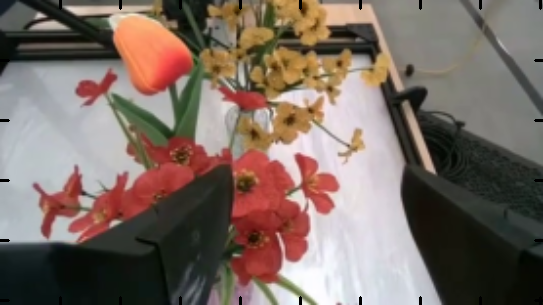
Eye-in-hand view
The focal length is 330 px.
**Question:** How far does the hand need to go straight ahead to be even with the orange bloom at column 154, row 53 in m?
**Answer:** ~0.079 m

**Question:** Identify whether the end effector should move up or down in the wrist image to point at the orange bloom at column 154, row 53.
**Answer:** up

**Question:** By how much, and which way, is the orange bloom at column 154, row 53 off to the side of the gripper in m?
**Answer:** left by 0.082 m

